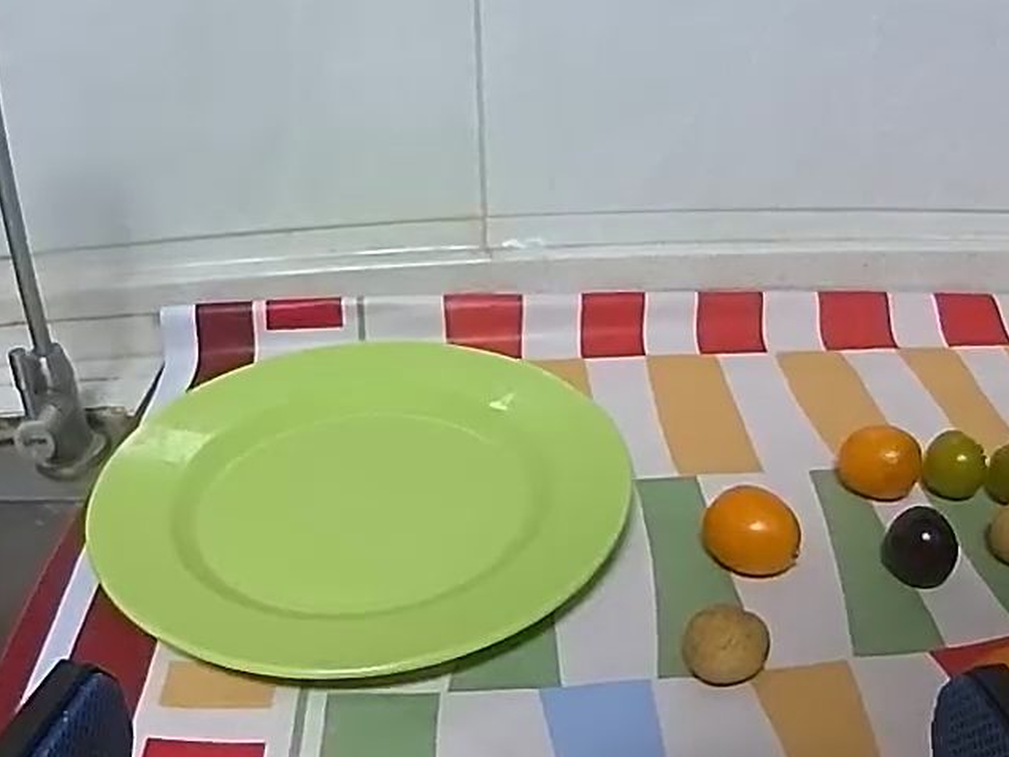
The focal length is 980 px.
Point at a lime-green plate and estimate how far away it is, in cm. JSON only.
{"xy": [335, 514], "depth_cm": 39.0}
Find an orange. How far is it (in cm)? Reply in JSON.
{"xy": [749, 529], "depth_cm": 35.3}
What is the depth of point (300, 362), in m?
0.47
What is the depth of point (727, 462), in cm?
42.7
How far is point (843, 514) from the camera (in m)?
0.39
